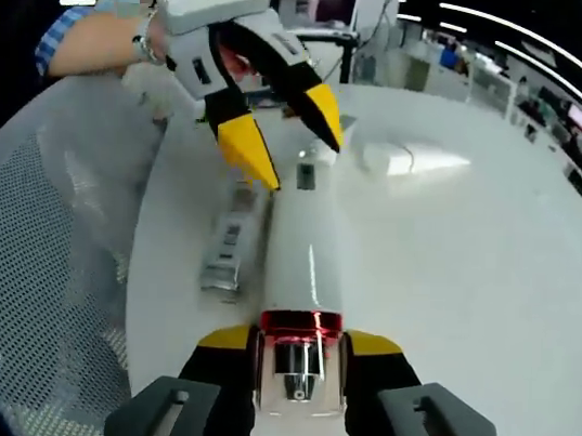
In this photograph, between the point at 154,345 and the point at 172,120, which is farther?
the point at 172,120

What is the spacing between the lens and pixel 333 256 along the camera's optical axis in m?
0.115

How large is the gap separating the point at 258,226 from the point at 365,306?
0.281 ft

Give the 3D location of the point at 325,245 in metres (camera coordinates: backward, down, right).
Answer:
(-0.118, 0.014, 0.018)

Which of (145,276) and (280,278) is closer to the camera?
(280,278)

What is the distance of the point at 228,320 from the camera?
0.409 feet

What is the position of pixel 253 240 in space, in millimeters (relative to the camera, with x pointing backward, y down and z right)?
(-139, 14, -23)

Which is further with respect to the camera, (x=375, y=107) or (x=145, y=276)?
(x=375, y=107)

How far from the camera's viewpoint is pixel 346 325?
4.88 inches

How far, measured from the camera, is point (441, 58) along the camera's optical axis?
6.058ft

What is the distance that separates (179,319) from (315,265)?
0.094 m

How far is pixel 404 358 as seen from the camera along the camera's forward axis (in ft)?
0.225

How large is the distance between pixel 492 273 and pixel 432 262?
7.1 cm

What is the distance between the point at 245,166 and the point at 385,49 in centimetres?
387.2

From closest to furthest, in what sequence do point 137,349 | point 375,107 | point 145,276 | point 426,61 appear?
point 137,349, point 145,276, point 375,107, point 426,61

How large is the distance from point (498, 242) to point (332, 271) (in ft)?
0.662

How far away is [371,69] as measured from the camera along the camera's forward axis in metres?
3.061

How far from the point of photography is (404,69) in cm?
262.1

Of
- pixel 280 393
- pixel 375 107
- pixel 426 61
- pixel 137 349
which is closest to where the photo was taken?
pixel 280 393

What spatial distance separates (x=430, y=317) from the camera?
12.3 cm

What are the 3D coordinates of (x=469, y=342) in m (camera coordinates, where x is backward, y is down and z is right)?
(-0.106, 0.087, 0.125)

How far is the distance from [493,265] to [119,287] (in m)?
0.323

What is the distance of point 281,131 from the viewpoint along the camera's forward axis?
0.282m
